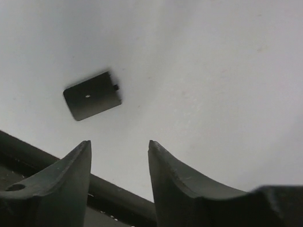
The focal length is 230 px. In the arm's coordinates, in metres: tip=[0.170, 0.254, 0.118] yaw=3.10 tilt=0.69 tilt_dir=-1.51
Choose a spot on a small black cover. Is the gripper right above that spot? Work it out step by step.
Small black cover: at (93, 95)
Where the gripper would land: (128, 115)
Offset right in the image: about -0.038 m
Offset up in the image: about 0.023 m
Image right, in the arm's axes = (cos(yaw), sin(yaw)) = (cos(3.10), sin(3.10)) = (-0.999, 0.042)
Image up, in the arm's axes = (-sin(yaw), cos(yaw)) = (-0.042, -0.999)
Move = offset right * image right + offset up * image up = -0.038 * (-0.999, 0.042) + 0.023 * (-0.042, -0.999) = (0.037, -0.025) m
New position = tip + move = (0.170, 0.254) + (0.037, -0.025) = (0.207, 0.229) m
Length of the move = sqrt(0.037^2 + (-0.025)^2) = 0.045 m
Lined up (within 0.02 m)? 0.045 >= 0.02, so no
